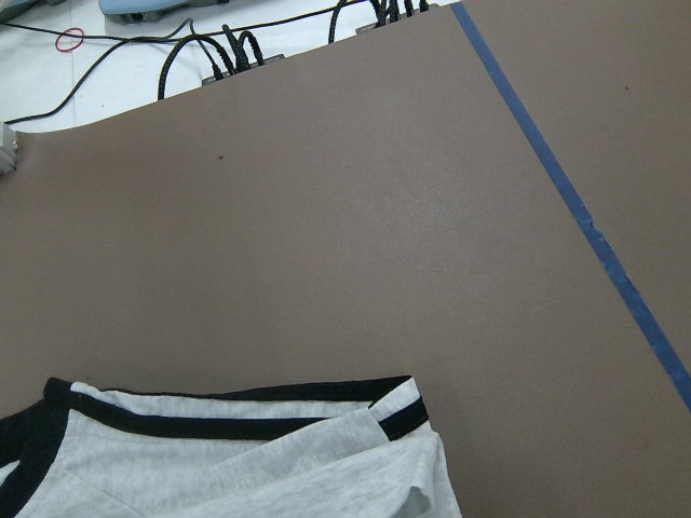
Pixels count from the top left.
Depth comparison of the spot at pixel (x=148, y=158) and the spot at pixel (x=86, y=18): the farther is the spot at pixel (x=86, y=18).
Looking through the camera, the spot at pixel (x=545, y=176) is about 0.329 m away.
Along the camera's viewing axis, the spot at pixel (x=495, y=248) is 0.311 m out.
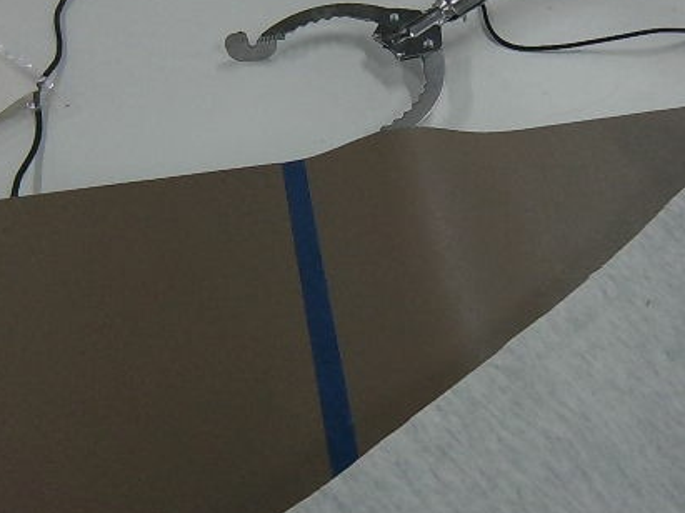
Depth comparison of the spot at pixel (x=109, y=110) and the spot at pixel (x=62, y=483): the farther is the spot at pixel (x=109, y=110).
Looking through the camera, the spot at pixel (x=124, y=395) is about 0.287 m away.
Along the camera's viewing axis, the spot at pixel (x=607, y=152) is 0.349 m out.
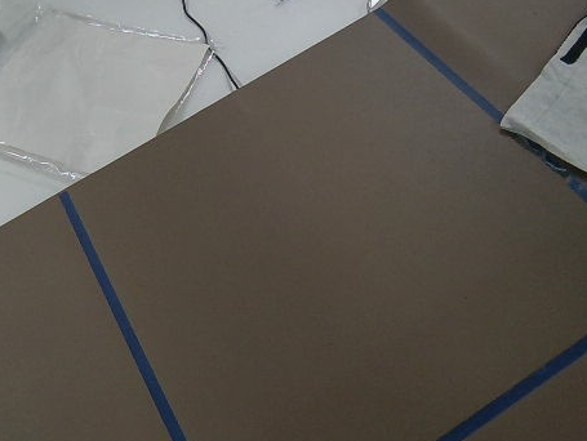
Depth comparison of the spot at pixel (x=341, y=272) and the spot at pixel (x=507, y=23): the farther is the spot at pixel (x=507, y=23).
Looking through the camera, the spot at pixel (x=241, y=379) is about 0.499 m away.
Along the camera's viewing axis, the spot at pixel (x=525, y=106) is 0.584 m out.
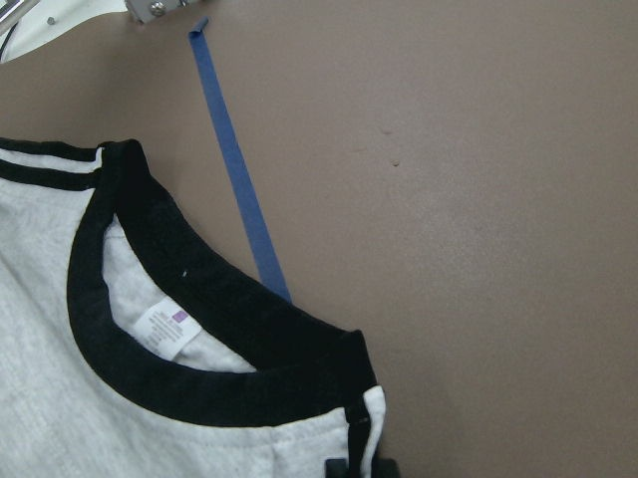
Depth comparison of the spot at pixel (x=180, y=403) and the spot at pixel (x=100, y=71): the farther is the spot at pixel (x=100, y=71).
Looking through the camera, the spot at pixel (x=256, y=321) is about 0.190 m away.
Along the camera's viewing axis, the spot at pixel (x=166, y=137) is 0.263 m out.
